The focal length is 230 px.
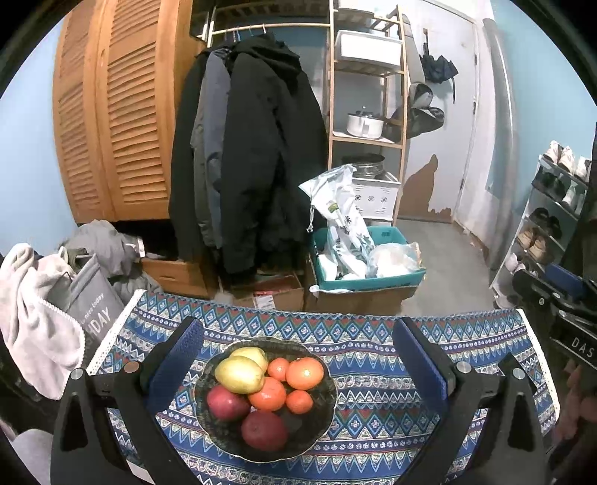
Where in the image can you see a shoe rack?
[552,224]

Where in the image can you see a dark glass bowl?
(321, 429)

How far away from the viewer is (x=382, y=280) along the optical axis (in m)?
0.65

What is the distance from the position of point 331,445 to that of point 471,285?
1.33m

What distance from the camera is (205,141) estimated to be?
548 mm

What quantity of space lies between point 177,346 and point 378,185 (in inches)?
33.99

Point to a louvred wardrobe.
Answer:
(112, 123)

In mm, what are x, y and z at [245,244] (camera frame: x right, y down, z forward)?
(-158, -22, 687)

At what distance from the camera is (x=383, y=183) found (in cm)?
80.1

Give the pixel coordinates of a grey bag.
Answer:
[93,310]

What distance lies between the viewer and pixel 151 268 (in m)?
0.91

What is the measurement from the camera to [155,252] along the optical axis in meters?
0.95

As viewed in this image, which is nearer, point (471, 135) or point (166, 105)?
point (166, 105)

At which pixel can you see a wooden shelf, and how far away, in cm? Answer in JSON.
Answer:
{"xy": [368, 138], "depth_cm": 77.6}

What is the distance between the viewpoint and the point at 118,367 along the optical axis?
342 mm

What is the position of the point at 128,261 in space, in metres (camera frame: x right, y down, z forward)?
(-0.685, 0.041, 0.745)

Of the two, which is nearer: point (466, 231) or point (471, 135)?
point (471, 135)

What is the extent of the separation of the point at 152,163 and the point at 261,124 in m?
0.42

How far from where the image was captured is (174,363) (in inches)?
3.01

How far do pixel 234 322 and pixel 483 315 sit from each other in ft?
2.15

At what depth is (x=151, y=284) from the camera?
906 millimetres

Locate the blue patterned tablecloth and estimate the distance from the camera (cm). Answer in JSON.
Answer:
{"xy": [373, 358], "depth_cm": 40.1}

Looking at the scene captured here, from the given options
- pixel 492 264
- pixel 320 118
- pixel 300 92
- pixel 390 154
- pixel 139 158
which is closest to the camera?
pixel 139 158
